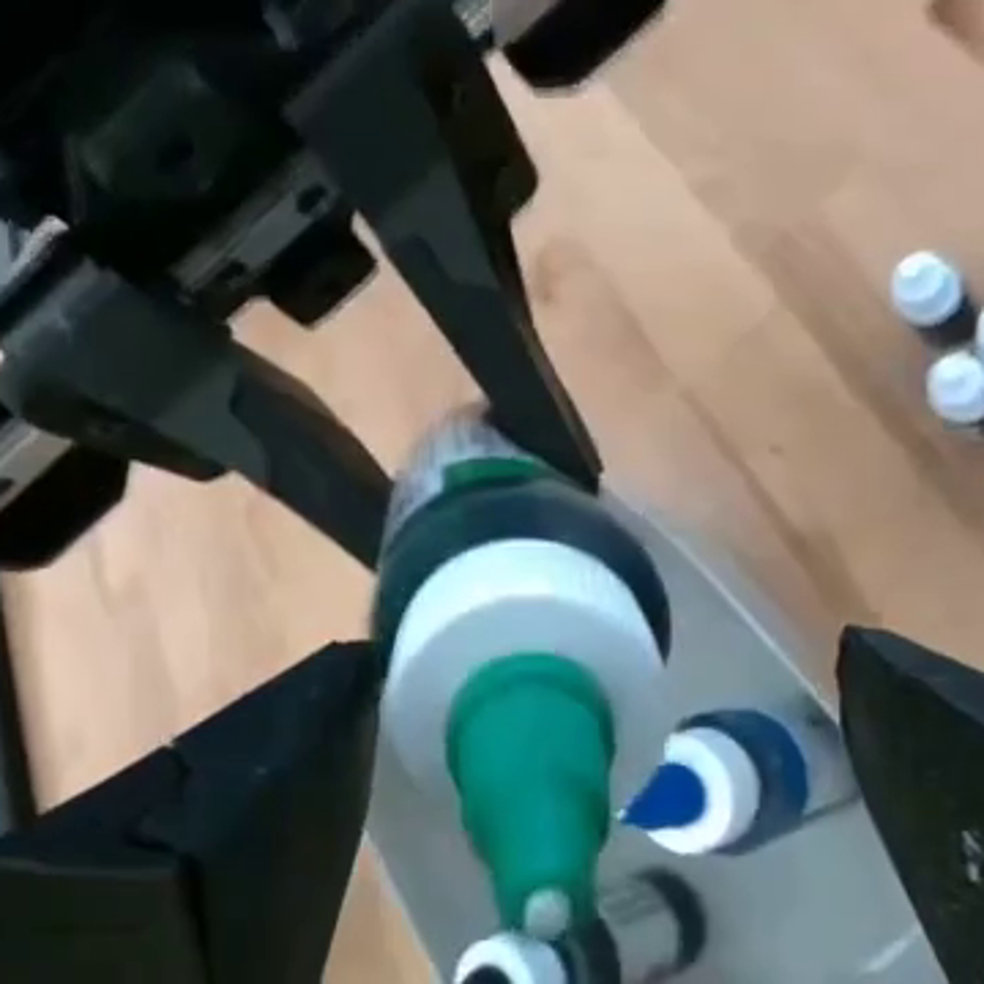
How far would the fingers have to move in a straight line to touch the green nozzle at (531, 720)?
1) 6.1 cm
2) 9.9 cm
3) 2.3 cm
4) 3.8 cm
4)

